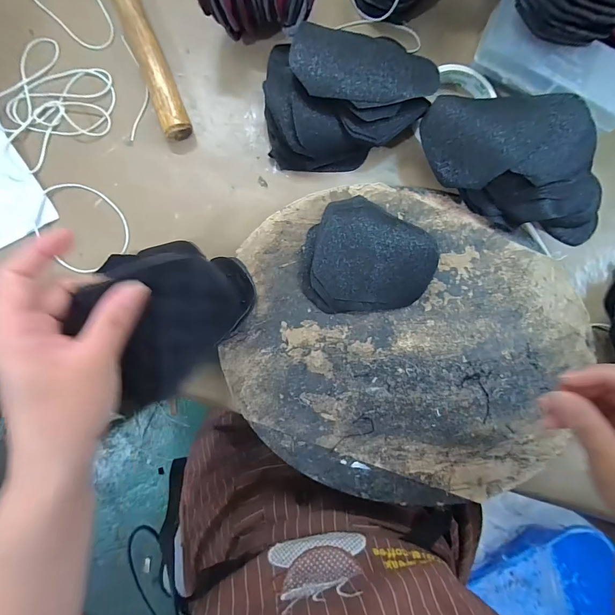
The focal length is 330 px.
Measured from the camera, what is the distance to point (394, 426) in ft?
0.985

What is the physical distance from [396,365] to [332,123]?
0.744ft

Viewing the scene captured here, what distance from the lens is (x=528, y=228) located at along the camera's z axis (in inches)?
13.63

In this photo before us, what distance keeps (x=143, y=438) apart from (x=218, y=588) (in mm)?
772

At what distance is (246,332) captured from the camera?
29.5 cm

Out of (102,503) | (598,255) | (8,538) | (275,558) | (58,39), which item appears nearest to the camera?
(8,538)

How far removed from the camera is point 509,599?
92.0 cm

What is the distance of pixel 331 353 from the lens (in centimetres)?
30.1

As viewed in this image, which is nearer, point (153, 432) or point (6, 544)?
point (6, 544)

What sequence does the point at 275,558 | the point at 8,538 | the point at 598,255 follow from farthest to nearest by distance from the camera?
1. the point at 598,255
2. the point at 275,558
3. the point at 8,538

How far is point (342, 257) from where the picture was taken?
29.9 centimetres

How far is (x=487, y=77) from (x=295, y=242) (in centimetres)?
26.4

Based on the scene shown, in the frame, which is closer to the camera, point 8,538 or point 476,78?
point 8,538

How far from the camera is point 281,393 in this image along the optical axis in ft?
0.959

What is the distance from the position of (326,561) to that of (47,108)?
0.466m

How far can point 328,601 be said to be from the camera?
0.729ft

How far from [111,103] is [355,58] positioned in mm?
226

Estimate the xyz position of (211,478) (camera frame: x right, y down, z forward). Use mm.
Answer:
(-113, 201, 393)

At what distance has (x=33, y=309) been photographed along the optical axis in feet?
0.637

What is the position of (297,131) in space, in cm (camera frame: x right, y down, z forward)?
(-0.9, -15.7, 29.7)

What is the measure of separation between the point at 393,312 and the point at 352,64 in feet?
0.716

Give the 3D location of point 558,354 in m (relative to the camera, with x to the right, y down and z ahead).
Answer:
(0.244, 0.046, 0.324)
